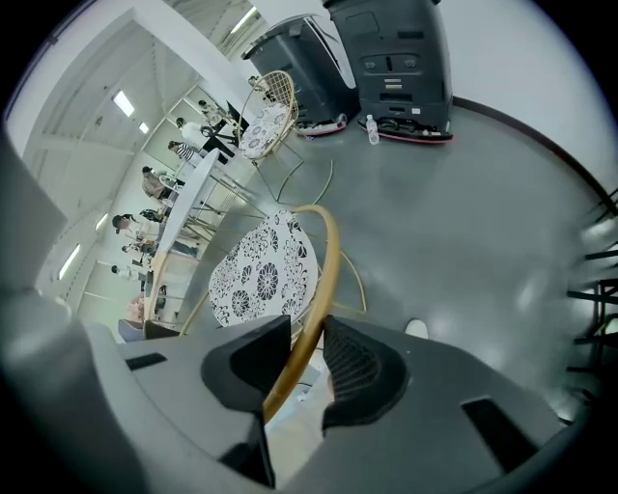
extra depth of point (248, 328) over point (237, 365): 2 centimetres.
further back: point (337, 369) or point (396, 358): Point (337, 369).
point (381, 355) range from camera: 5 centimetres.
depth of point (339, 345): 8 centimetres.
